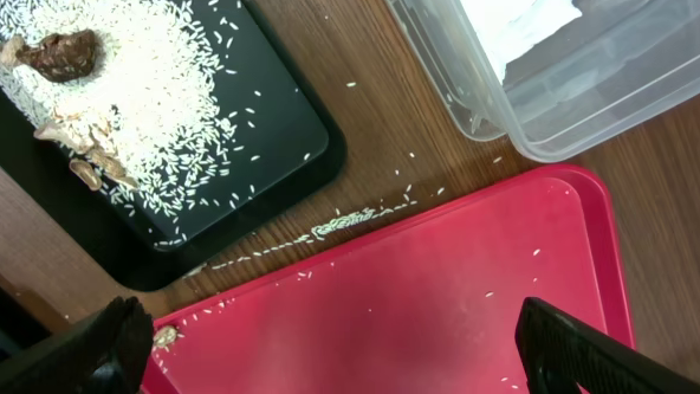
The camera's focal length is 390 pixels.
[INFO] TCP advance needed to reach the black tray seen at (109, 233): 0.160 m
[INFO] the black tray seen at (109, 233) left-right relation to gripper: Left
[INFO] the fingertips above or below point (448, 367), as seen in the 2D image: Above
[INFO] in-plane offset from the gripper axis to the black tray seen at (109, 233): Left by 0.162 m and down by 0.082 m
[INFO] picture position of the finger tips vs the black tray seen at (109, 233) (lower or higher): Lower
